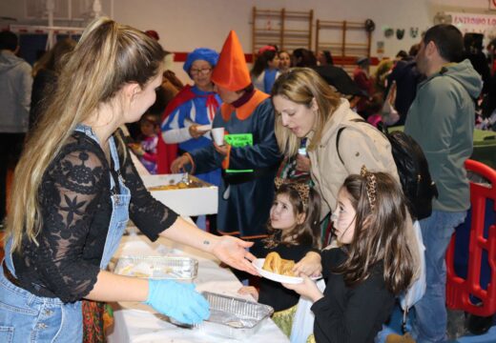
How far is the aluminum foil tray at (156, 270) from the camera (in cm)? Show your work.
Edge pixels: (115, 264), (197, 270)
Actual span ≈ 31.4 cm
Span in the image = sqrt((197 - 115)^2 + (270 - 264)^2) = 82 px
Focal length ≈ 570 px
Distance from the camera = focal length * actual span / span in the image = 570 * 31.4 / 82 = 218.3 cm
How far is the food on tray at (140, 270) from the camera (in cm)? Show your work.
Edge pixels: (115, 272), (172, 272)
Actual span ≈ 21.6 cm
Span in the image = 172 - 115 = 57 px
Distance from the camera = focal length * actual span / span in the image = 570 * 21.6 / 57 = 216.0 cm
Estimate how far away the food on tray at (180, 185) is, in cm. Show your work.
Edge pixels: (148, 188), (205, 184)
Actual span ≈ 35.2 cm
Span in the image = sqrt((205 - 148)^2 + (188 - 184)^2) = 57 px
Distance from the camera = focal length * actual span / span in the image = 570 * 35.2 / 57 = 352.0 cm
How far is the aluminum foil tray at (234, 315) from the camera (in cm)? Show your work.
Edge pixels: (203, 296), (272, 310)
Actual span ≈ 22.9 cm
Span in the image = sqrt((272 - 203)^2 + (310 - 296)^2) = 70 px
Distance from the camera = focal length * actual span / span in the image = 570 * 22.9 / 70 = 186.5 cm
